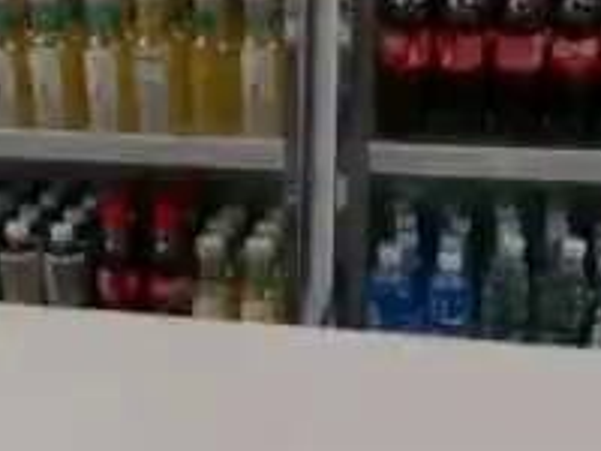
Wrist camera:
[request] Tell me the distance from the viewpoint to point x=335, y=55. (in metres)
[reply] 1.21m.
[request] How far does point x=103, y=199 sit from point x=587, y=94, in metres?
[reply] 0.74m.
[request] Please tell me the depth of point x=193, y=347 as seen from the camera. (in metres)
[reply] 0.61m.
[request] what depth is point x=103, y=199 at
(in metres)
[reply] 1.56m.
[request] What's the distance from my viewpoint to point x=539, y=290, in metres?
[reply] 1.34m.
